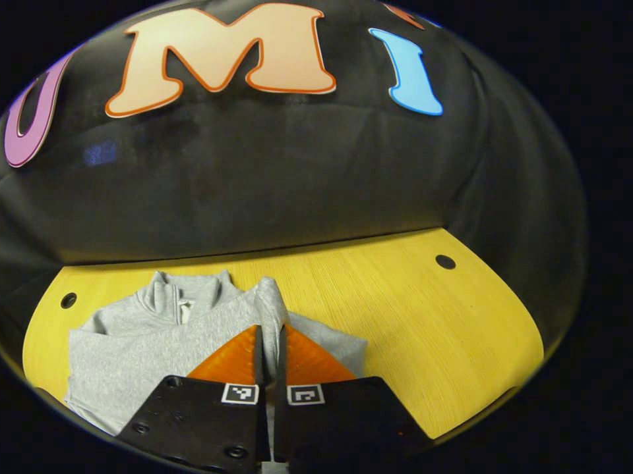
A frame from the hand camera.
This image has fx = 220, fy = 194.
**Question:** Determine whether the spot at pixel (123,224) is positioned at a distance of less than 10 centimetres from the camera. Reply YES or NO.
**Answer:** NO

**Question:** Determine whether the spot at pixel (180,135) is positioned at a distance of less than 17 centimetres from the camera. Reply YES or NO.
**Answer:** NO

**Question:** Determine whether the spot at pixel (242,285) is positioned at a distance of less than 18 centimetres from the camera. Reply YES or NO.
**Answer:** NO

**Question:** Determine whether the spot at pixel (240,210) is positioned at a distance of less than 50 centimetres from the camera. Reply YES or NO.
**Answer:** YES

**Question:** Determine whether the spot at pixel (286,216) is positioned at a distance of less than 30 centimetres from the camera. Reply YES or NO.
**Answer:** NO

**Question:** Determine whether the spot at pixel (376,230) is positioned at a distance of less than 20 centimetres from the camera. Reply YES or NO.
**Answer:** NO

